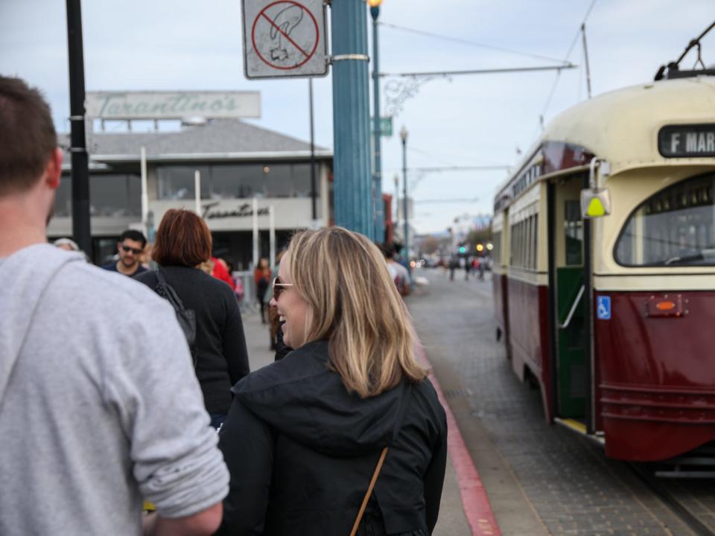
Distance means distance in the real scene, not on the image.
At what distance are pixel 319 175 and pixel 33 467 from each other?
134 feet

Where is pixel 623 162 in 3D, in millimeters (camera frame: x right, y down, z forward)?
(1895, -752, 6305)

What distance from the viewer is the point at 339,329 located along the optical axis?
2199mm

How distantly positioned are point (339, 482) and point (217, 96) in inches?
1809

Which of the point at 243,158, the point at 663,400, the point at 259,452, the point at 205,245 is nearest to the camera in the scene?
the point at 259,452

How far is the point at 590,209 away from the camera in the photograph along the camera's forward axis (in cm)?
609

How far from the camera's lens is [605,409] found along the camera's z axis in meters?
6.28

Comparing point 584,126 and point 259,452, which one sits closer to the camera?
point 259,452

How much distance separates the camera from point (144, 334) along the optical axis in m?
1.48

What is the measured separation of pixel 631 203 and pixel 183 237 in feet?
11.7

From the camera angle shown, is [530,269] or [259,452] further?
[530,269]

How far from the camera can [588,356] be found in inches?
257

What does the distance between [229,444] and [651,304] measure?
4.73 metres

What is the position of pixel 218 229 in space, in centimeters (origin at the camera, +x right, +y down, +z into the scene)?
(-654, -181, 4159)

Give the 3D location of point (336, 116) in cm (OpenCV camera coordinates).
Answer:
(-14, -100, 585)

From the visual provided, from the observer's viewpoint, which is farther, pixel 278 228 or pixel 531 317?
pixel 278 228

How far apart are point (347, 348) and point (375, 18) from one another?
1212 cm

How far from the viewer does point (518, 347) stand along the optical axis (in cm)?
1030

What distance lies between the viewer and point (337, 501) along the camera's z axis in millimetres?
2092

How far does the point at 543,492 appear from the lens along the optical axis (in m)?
6.99

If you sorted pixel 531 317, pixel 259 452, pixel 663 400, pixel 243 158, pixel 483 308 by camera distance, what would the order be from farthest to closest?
1. pixel 243 158
2. pixel 483 308
3. pixel 531 317
4. pixel 663 400
5. pixel 259 452

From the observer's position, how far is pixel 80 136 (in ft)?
23.7

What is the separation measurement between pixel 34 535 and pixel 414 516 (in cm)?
98
